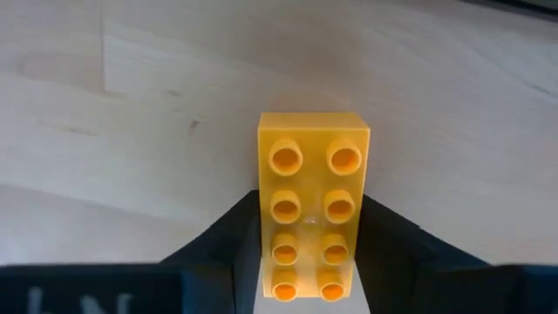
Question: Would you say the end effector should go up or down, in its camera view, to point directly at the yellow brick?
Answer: Needs to go up.

